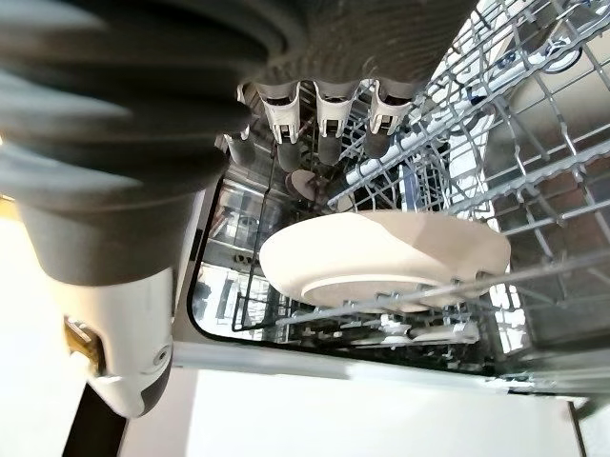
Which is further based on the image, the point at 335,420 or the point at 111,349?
the point at 335,420

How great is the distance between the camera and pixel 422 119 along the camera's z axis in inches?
14.95

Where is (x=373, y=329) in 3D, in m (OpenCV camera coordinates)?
(0.079, 0.082, 0.288)

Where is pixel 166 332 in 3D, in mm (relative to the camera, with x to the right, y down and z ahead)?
(-31, 22, 76)

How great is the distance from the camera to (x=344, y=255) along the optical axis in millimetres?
177

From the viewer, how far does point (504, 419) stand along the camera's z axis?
33.1 cm

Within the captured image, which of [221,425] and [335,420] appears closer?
[221,425]

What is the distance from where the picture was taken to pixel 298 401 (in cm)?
22.3

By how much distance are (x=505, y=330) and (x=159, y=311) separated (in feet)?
1.579

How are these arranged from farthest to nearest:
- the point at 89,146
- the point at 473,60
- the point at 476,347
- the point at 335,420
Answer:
the point at 476,347, the point at 473,60, the point at 335,420, the point at 89,146

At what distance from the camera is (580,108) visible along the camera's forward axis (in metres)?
0.278

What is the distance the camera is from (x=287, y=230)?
18.8 centimetres

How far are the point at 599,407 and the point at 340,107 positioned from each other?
50.3cm

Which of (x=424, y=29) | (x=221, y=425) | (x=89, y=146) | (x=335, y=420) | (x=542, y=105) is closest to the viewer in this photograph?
(x=89, y=146)

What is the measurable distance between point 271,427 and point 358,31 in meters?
0.223

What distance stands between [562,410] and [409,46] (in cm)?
51.7

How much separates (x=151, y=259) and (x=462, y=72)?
0.441 metres

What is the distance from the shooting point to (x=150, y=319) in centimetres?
6.9

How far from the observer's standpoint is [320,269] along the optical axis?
188 mm

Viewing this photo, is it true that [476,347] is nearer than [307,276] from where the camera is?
No

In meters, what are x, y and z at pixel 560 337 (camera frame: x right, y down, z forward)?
(0.308, 0.107, 0.343)

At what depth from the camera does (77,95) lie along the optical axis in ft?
0.144

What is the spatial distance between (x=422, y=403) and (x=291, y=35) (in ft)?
1.051
